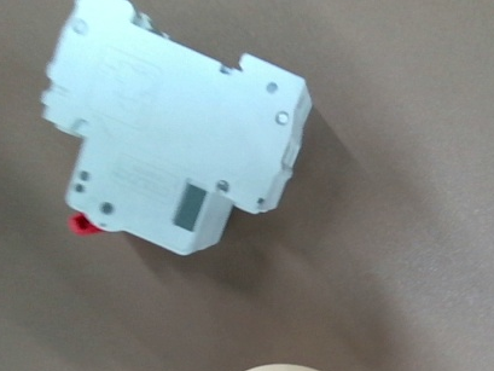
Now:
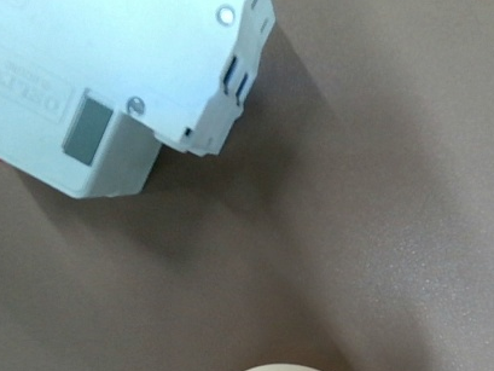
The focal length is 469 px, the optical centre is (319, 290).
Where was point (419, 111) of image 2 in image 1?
[429, 160]
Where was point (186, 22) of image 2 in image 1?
[254, 125]
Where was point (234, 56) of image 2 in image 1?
[289, 143]
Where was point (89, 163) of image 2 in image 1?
[192, 229]
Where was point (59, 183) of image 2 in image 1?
[171, 245]
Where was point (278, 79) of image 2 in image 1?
[317, 147]
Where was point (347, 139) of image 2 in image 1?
[374, 187]
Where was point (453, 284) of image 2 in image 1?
[470, 292]
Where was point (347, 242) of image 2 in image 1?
[381, 266]
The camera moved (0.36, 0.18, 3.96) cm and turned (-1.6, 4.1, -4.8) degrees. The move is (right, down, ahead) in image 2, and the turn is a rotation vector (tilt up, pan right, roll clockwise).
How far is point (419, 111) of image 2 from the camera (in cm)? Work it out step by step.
Same point in image 1: (429, 160)
Lens distortion: small
Corrected for the turn = (429, 160) rotated by (1.6, -4.1, 4.8) degrees = (406, 156)
Parallax in y = 156 - 111 = 45 px
Pixels from centre = 156 - 290 = -134 px
Depth = (focal length * move down - pixels from centre * move ahead) / parallax = (469 * 0.18 - (-134) * 3.96) / 45 = (84.42 - (-530.64)) / 45 = 615.06 / 45 = 13.7 cm
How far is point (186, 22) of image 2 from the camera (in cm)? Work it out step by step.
Same point in image 1: (254, 125)
Lens distortion: small
Corrected for the turn = (254, 125) rotated by (1.6, -4.1, 4.8) degrees = (234, 102)
Parallax in y = 102 - 22 = 80 px
Pixels from centre = 102 - 290 = -188 px
Depth = (focal length * move down - pixels from centre * move ahead) / parallax = (469 * 0.18 - (-188) * 3.96) / 80 = (84.42 - (-744.48)) / 80 = 828.9 / 80 = 10.4 cm
